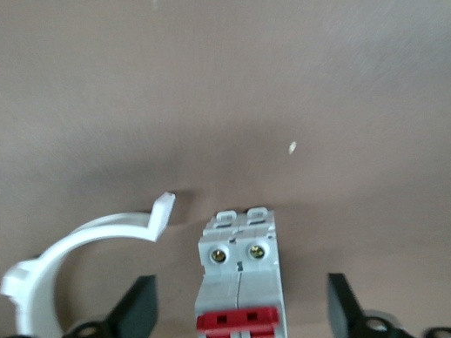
Straight-line range from the fingertips to the breaker seen at 241,300: 2.9 centimeters.
